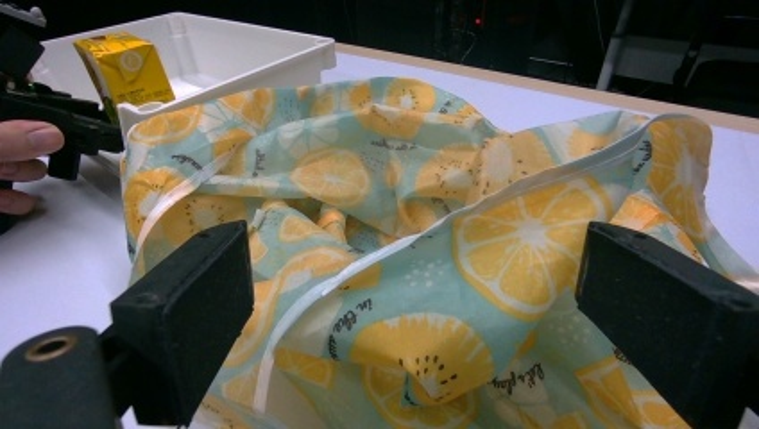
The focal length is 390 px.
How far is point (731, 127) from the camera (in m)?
0.38
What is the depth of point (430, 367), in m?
0.10
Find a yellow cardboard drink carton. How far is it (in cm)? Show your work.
Location: (119, 56)
Endpoints: (96, 81), (157, 57)
Size in the image = √((157 - 96)² + (81 - 57)²) = 66 px
True size ≈ 5.1 cm
Distance from the camera = focal length · true size / size in the image = 390 · 5.1 / 66 = 30.1 cm
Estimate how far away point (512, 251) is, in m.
0.12
